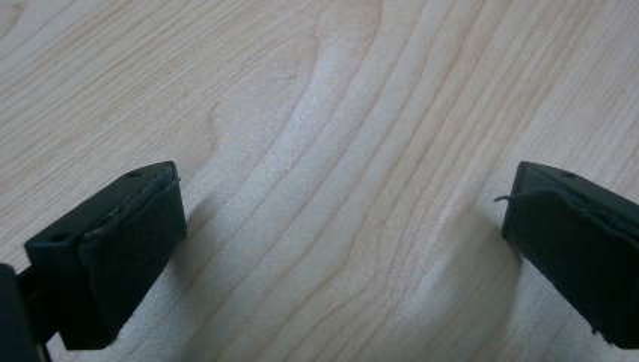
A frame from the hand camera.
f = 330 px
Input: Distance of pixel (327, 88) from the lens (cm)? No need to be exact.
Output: 12
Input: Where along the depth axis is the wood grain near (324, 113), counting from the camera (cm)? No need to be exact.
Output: 11
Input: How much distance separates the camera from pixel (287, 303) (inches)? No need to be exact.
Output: 3
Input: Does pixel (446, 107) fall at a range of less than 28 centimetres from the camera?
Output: yep
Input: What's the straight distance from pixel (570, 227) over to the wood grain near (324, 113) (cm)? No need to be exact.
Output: 7
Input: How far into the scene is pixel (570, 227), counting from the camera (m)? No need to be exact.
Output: 0.07
